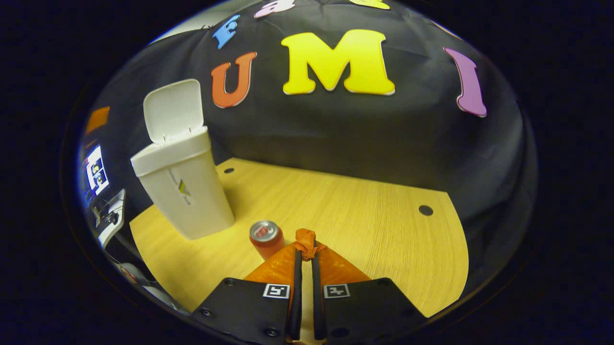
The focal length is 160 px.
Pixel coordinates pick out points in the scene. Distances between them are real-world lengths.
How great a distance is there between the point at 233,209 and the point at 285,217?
177mm

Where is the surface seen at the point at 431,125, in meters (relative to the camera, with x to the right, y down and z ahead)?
(0.368, -0.177, 0.322)

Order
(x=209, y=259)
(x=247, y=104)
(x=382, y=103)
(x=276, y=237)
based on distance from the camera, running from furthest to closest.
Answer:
1. (x=247, y=104)
2. (x=382, y=103)
3. (x=209, y=259)
4. (x=276, y=237)

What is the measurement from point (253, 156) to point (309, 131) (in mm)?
336

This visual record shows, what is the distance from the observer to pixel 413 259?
25.2 centimetres

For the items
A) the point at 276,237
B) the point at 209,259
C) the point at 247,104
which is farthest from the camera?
the point at 247,104

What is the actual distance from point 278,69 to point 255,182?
1.647ft

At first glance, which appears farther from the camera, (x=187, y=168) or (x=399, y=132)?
(x=399, y=132)

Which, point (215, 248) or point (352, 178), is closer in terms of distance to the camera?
point (215, 248)

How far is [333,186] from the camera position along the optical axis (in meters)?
0.547

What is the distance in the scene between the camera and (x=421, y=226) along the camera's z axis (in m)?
0.339

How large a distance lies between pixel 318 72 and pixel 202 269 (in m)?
0.688

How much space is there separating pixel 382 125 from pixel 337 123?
14.0 centimetres

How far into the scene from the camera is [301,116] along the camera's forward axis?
48.2cm

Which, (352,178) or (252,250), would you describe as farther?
(352,178)

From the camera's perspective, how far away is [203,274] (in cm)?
22.1

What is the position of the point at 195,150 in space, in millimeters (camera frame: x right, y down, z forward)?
(-221, -61, 237)

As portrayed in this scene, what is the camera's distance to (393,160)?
18.29 inches

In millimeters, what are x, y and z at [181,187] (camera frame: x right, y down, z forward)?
(-269, 23, 242)

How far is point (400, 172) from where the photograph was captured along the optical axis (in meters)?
0.487

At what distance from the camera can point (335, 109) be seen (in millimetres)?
421

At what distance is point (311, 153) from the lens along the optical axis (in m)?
0.573

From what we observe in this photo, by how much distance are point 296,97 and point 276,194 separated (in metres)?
0.379
